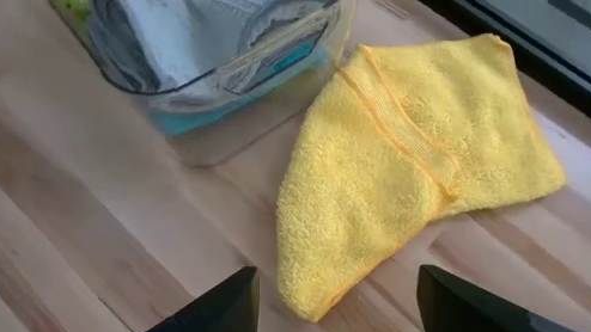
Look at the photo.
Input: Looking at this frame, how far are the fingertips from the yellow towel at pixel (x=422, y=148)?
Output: 0.208 metres
